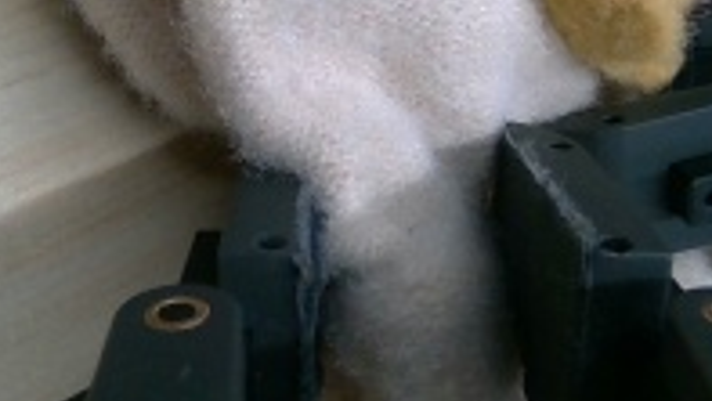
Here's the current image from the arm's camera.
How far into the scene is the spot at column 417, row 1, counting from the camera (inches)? 3.5 inches, roughly.
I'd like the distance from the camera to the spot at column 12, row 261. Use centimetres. It's about 9.1 centimetres away.
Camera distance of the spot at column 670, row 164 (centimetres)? 9.7 centimetres or so.
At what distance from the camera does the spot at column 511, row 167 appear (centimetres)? 9.2 centimetres from the camera.
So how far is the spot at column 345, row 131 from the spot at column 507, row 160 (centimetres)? I'd say 2.0 centimetres.
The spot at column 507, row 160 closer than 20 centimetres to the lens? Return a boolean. true
